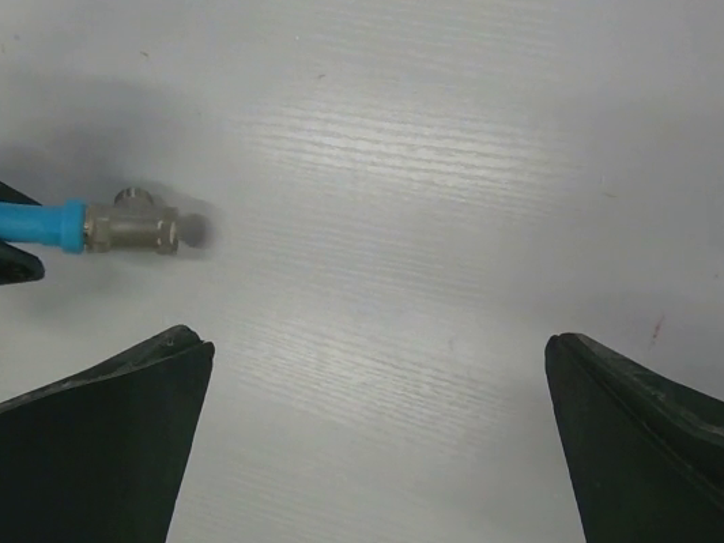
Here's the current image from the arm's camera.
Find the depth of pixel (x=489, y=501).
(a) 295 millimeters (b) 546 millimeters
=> a
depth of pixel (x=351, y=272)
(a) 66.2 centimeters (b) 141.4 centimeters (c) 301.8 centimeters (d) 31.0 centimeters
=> d
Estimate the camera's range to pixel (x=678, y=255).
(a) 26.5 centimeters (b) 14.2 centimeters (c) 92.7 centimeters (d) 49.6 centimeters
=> a
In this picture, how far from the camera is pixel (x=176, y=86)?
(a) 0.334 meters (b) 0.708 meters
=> a
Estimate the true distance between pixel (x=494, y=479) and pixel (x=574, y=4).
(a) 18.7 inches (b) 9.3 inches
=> b
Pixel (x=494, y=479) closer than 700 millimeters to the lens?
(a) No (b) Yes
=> b
